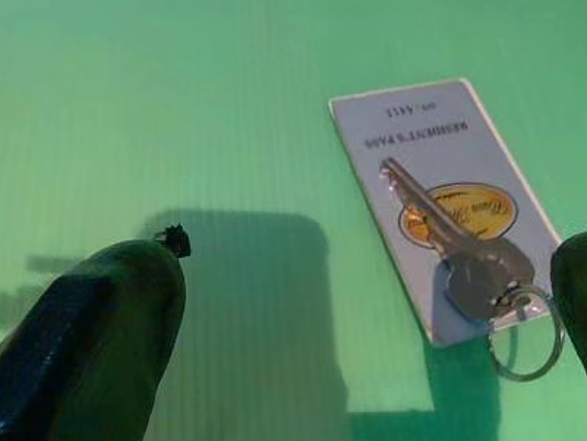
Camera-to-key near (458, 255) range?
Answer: It's 0.164 m away.
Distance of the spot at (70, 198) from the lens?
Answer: Roughly 0.163 m from the viewpoint.
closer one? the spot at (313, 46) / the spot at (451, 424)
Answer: That's the spot at (451, 424).
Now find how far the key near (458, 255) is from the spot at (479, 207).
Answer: approx 0.019 m
